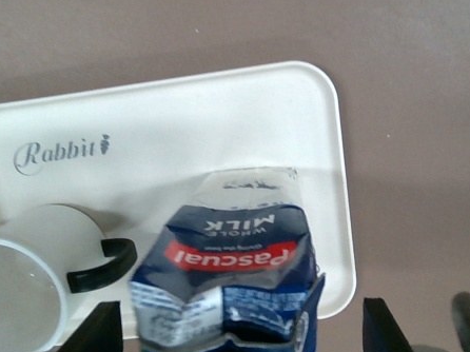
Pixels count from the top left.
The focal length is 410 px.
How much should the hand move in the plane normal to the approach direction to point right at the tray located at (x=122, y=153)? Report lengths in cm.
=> 11 centimeters left; 4 centimeters up.
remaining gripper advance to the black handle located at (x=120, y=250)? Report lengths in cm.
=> 17 centimeters.
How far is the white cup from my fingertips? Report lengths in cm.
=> 26 centimeters.
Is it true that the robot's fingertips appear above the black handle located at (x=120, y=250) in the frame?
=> No.
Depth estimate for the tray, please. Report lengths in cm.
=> 34 centimeters.
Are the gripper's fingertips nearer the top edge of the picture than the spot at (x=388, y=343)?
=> Yes.
